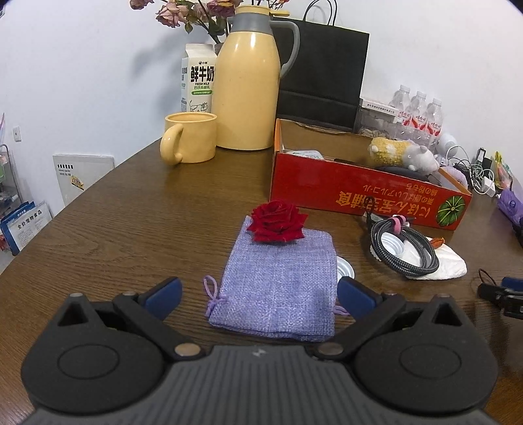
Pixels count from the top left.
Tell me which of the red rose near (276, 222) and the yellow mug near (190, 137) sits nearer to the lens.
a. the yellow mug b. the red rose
b.
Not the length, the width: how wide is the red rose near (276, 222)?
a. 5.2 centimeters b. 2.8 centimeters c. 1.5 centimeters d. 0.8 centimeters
a.
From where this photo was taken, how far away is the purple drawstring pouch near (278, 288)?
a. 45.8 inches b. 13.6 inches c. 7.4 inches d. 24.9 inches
c.
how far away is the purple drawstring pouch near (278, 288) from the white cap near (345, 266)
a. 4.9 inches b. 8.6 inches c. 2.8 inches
c.
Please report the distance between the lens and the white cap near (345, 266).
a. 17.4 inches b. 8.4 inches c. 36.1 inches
b.
